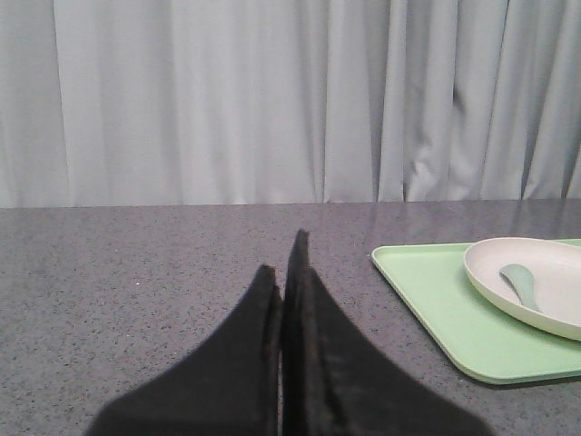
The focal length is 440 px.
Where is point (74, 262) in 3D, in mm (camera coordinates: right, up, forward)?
(-280, -83, 580)

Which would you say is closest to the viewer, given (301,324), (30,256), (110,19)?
(301,324)

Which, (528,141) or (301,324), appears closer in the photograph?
(301,324)

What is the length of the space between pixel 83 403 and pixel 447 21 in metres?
0.765

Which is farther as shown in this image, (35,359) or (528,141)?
(528,141)

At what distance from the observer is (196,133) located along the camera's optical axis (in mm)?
771

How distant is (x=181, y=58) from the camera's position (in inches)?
28.66

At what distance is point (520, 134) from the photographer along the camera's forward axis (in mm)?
883

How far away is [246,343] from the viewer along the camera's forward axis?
0.258ft

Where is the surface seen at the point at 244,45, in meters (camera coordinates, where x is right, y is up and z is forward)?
(-0.077, 0.251, 0.740)

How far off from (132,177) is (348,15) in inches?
17.98

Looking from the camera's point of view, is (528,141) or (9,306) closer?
(9,306)

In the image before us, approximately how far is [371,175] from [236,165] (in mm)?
259

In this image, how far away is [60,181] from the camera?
75.4 centimetres

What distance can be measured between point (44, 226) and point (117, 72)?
266 mm

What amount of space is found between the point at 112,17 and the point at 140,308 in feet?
1.517

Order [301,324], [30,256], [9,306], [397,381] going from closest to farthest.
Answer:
1. [397,381]
2. [301,324]
3. [9,306]
4. [30,256]

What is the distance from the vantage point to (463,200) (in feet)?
2.952

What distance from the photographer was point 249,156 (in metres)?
0.802

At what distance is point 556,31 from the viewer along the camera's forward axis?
2.737 feet

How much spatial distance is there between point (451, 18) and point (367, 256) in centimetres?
45.4

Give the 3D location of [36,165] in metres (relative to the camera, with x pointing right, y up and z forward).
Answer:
(-0.419, 0.053, 0.739)

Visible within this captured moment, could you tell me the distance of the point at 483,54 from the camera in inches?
31.93
